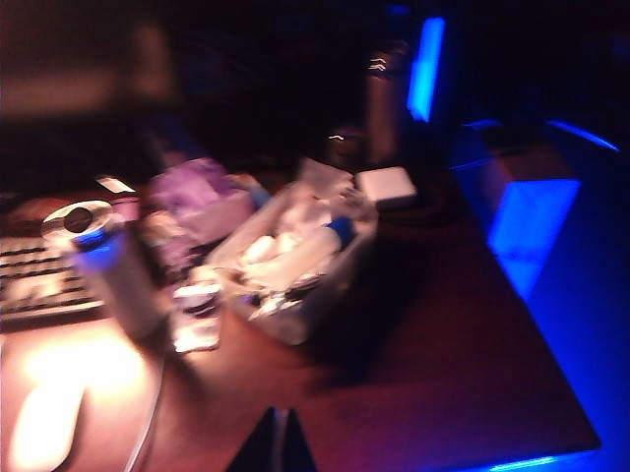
The photo places pixel <155, 268> at a depth of 69.9 centimeters.
The camera's distance to pixel <85, 155> comes out to 85.0 centimeters.
From where the picture was taken, pixel <386, 405> is about 53.6 centimeters away.
Seen from the camera, pixel <156, 342> lies at a depth of 60.9 centimeters.
Comparing how far pixel <32, 91> and pixel <266, 76> are from the camera, the farther is pixel <266, 76>.
Pixel <270, 103> is at a depth of 101.7 centimeters.
The real-world distance between pixel <386, 405> and pixel <32, 91> is approximately 70.7 centimeters.
Pixel <266, 76> and pixel <156, 342> sit about 72.5 centimeters from each other.
